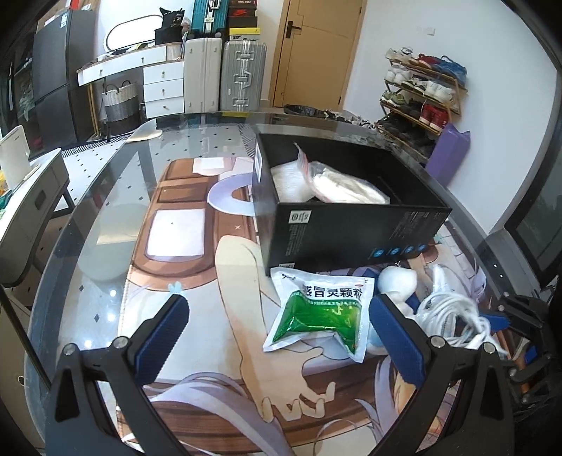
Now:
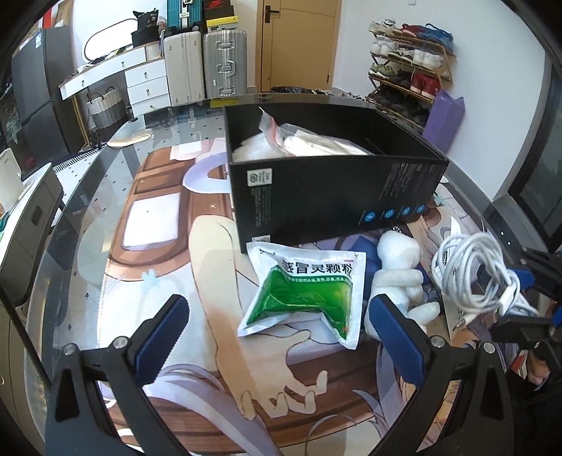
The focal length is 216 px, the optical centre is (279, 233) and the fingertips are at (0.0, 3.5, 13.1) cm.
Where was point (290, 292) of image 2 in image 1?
[310, 315]
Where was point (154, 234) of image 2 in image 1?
[179, 247]
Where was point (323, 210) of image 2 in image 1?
[342, 246]
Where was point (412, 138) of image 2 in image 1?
[423, 185]
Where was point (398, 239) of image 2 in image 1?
[400, 274]
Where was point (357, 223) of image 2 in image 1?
[367, 258]
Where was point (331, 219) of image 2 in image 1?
[347, 253]
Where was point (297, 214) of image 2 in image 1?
[321, 248]
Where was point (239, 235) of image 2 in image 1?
[264, 258]
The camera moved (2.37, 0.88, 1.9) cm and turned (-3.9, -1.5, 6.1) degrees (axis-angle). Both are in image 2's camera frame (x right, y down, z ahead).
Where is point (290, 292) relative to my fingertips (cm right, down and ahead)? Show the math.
Match in image 1: (310, 315)
Lens distortion: small
Corrected for the turn = (310, 315) rotated by (3.9, 1.5, -6.1) degrees = (323, 295)
Shift in x = 323 - 290 = 33 px
Pixels from centre = 323 - 279 = 44 px
Depth = (focal length * move right - pixels from centre * move ahead) / shift = (216 * 2.37 - 44 * 1.9) / 33 = (511.92 - 83.6) / 33 = 428.32 / 33 = 13.0 cm
Right of the camera ~ 0.6 cm
Down from the camera ~ 3.7 cm
Offset = (right, down, depth) - fingertips = (0.6, 3.7, 13.0) - (0.0, 3.5, 13.1) = (0.6, 0.2, -0.1) cm
Would closing now pinch that exact spot? yes
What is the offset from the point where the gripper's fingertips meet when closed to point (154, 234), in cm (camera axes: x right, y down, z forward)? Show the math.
Match in image 1: (179, 247)
Lens distortion: too large to triangulate
Depth ~ 16.2 cm
Right of the camera ~ -10.7 cm
Down from the camera ~ 0.1 cm
Offset = (right, down, depth) - fingertips = (-10.7, 0.1, 16.2) - (0.0, 3.5, 13.1) = (-10.7, -3.4, 3.1) cm
Would closing now pinch that exact spot? no
